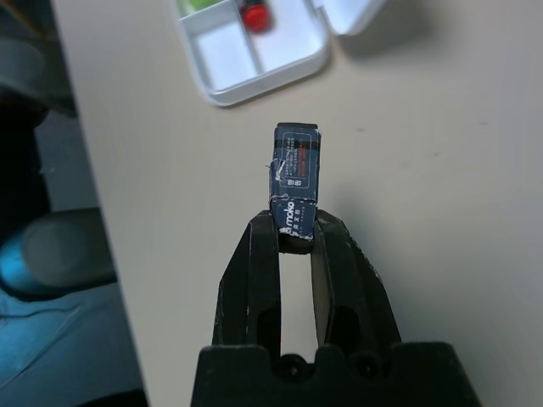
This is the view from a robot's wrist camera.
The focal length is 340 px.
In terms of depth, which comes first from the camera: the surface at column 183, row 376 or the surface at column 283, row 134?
The surface at column 283, row 134.

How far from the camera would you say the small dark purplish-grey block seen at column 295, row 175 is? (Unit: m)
Roughly 0.112 m.

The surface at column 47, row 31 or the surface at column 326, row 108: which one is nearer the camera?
The surface at column 326, row 108.

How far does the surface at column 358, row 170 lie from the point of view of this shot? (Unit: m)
Roughly 0.198 m.

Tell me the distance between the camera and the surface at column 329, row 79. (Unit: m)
Roughly 0.210 m.

